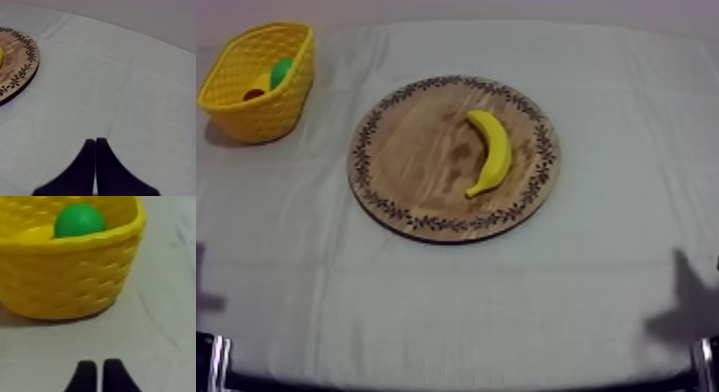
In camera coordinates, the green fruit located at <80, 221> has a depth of 47 centimeters.
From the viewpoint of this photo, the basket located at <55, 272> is 36 centimeters away.
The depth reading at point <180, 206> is 63 centimeters.
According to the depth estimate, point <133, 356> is 38 centimeters from the camera.
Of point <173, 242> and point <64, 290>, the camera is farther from point <173, 242>.
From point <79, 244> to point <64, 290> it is 6 centimeters.
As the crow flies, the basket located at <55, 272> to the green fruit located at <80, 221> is 14 centimeters.
